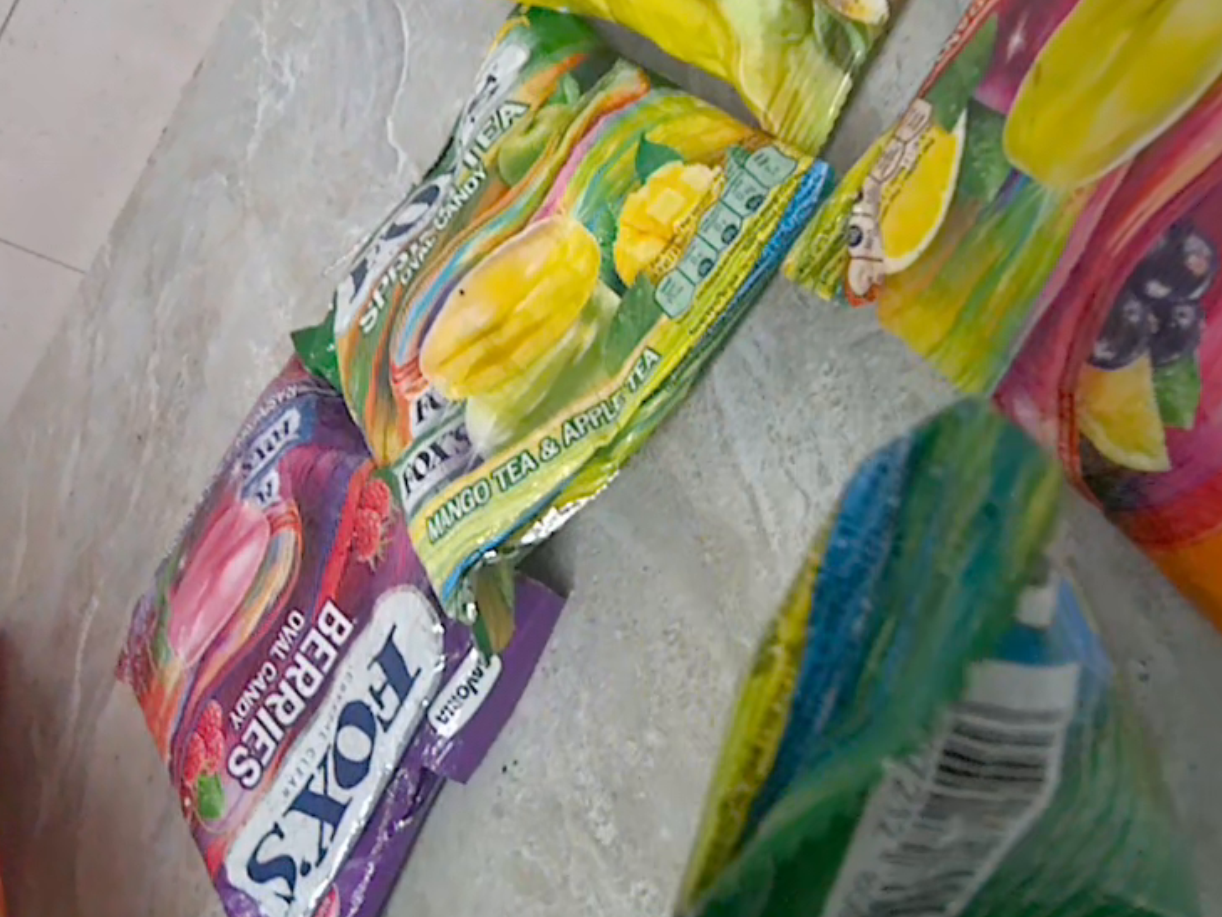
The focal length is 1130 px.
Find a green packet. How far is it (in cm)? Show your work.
Position in the image: (543, 295)
Edge pixels: (401, 505), (677, 91)
Apparent size = √((677 - 401)² + (505 - 91)²) = 498 px
Real size ≈ 11.4 cm
Depth = focal length × real size / apparent size = 1130 × 11.4 / 498 = 25.9 cm
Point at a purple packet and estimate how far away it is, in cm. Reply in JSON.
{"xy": [319, 693], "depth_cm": 30.1}
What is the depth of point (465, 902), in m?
0.281
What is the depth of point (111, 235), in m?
0.549
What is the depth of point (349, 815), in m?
0.286
